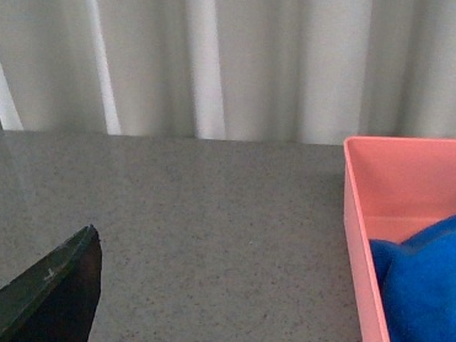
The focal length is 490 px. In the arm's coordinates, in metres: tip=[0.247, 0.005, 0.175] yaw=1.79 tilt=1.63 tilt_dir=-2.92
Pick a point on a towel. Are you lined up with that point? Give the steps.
Towel: pixel (455, 318)
Where the gripper would land if lowered straight down: below the image
Gap right in the image ≈ 0.128 m
Gap up in the image ≈ 0.171 m
Image right, in the arm's axes = (cos(yaw), sin(yaw)) = (cos(1.79), sin(1.79)) = (-0.217, 0.976)
Image up, in the arm's axes = (-sin(yaw), cos(yaw)) = (-0.976, -0.217)
Move = gap right × image right + gap up × image up = 0.128 × (-0.217, 0.976) + 0.171 × (-0.976, -0.217) = (-0.195, 0.088) m
Goal = tip + move = (0.247, 0.005) + (-0.195, 0.088) = (0.052, 0.093) m
Distance to move = √((-0.195)² + 0.088²) = 0.214 m
Lined up (within 0.02 m)? 0.214 ≥ 0.02, so no
